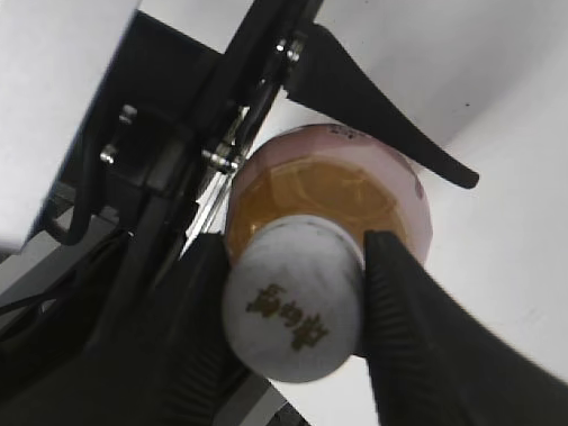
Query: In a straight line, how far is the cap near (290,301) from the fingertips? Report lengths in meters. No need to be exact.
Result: 0.01
